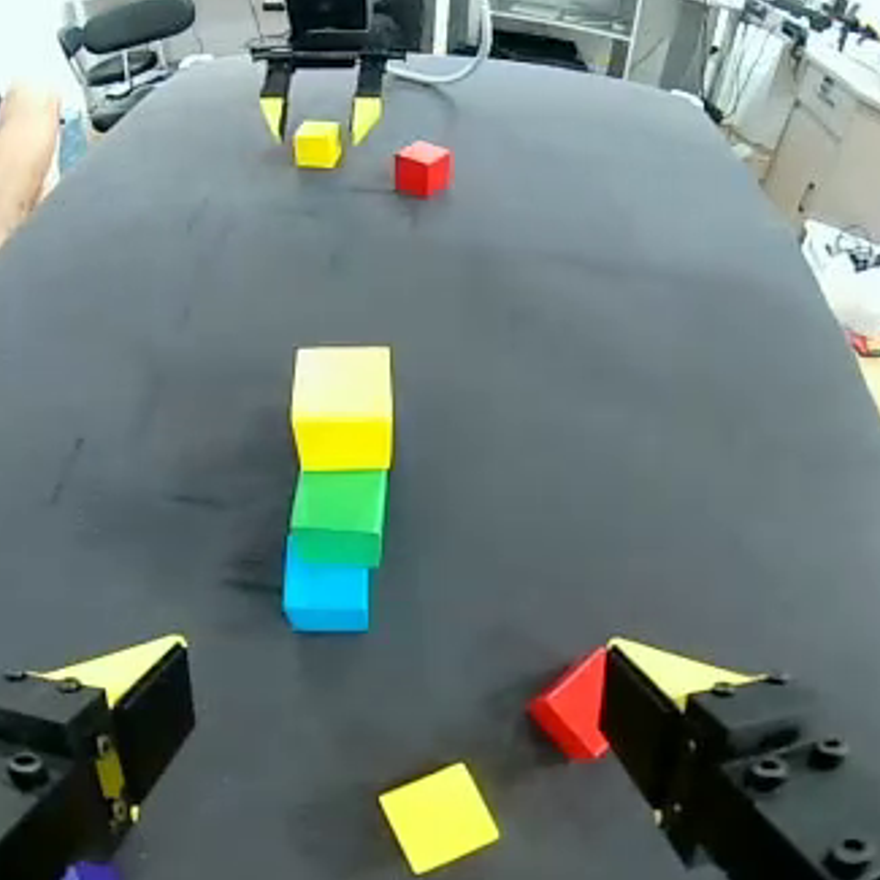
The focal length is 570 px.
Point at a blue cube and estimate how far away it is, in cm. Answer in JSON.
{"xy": [323, 591], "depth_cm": 20.0}
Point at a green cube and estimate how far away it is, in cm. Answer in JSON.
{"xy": [342, 507], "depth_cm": 18.9}
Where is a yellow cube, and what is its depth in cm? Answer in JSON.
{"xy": [437, 813], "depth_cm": 15.8}
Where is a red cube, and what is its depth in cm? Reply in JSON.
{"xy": [426, 163], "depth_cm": 37.4}
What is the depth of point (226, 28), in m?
2.10
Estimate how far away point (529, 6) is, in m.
2.02
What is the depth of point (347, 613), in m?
0.20
